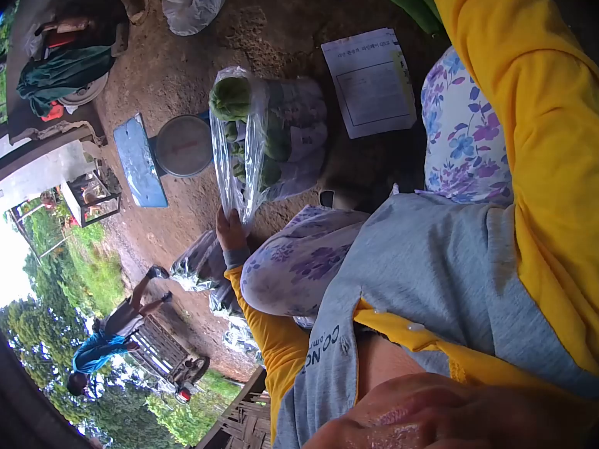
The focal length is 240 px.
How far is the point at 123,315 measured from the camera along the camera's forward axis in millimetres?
1480

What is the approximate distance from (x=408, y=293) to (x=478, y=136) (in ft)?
0.529

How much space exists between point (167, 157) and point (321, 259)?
23.76 inches

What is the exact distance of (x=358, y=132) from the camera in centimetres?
59.3

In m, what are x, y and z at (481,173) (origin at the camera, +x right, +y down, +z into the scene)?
(0.194, -0.056, 0.193)

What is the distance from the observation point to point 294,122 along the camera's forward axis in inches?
18.24

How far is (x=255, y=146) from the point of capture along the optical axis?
15.45 inches

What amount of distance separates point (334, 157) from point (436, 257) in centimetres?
54.2

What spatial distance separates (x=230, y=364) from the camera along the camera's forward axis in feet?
8.087

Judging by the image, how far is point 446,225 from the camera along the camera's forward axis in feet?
0.550

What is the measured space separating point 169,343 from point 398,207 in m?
2.800

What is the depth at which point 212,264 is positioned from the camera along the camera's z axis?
0.913 meters

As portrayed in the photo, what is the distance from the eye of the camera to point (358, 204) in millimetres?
658

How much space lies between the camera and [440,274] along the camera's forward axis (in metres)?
0.150

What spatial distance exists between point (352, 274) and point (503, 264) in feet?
0.589

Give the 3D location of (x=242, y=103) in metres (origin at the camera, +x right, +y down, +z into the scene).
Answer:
(-0.092, -0.195, 0.338)

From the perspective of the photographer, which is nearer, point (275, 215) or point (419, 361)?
point (419, 361)

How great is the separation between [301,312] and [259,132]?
1.051ft

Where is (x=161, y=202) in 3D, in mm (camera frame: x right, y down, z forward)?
(-415, -69, 623)
